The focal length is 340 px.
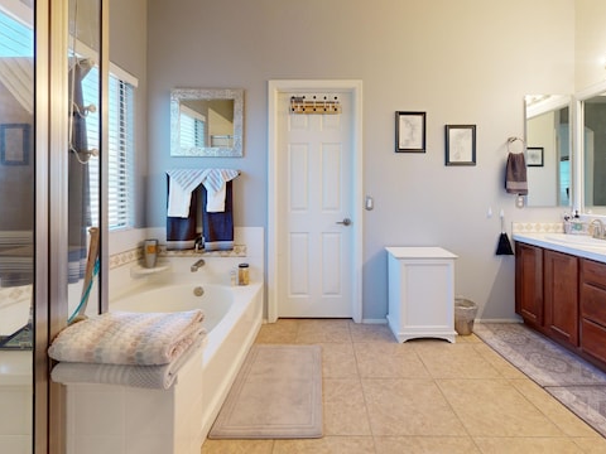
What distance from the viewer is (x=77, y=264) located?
3.50 ft

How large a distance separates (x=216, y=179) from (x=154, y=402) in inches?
88.2

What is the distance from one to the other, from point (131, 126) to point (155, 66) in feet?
2.05

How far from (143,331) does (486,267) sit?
2.95 metres

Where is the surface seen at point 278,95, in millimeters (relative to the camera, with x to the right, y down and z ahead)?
(-218, -1214, 3118)

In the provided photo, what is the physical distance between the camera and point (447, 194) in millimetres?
2992

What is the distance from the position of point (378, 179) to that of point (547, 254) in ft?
4.81

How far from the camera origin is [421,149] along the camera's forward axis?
2.98 metres

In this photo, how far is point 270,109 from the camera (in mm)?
3021

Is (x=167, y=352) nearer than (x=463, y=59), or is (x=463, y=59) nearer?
(x=167, y=352)

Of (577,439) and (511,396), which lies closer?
(577,439)

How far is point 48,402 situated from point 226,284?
2.07 meters

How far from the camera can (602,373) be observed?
2057 millimetres

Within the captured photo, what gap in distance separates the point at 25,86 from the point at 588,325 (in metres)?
3.05

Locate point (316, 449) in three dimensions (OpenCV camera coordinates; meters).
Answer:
(0.06, 1.00, 1.51)

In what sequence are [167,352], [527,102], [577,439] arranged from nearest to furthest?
[167,352], [577,439], [527,102]

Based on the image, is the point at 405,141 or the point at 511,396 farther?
the point at 405,141

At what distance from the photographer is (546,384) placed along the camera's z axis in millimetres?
1968

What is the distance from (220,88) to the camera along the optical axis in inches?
120

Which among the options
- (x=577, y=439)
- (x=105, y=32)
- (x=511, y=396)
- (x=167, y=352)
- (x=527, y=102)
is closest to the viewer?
(x=167, y=352)

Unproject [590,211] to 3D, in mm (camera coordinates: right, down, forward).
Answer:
(2482, -137, 2770)

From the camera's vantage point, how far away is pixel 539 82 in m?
2.93

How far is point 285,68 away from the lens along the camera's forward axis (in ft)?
9.94
